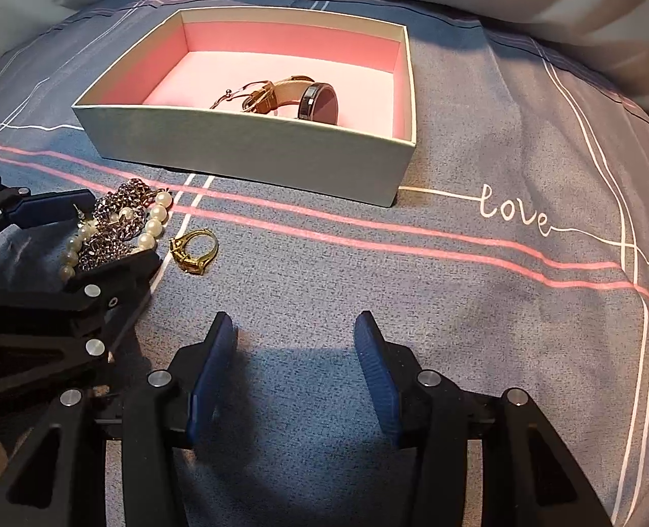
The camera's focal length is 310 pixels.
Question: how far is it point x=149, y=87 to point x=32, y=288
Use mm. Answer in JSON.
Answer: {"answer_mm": 179}

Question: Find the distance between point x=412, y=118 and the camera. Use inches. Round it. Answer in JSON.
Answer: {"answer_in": 5}

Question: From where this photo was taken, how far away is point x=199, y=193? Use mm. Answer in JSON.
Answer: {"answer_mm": 163}

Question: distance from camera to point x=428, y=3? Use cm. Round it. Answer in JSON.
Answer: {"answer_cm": 29}

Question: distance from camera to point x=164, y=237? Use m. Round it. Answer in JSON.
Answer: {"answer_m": 0.15}

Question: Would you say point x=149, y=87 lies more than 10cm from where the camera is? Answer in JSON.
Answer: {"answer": true}

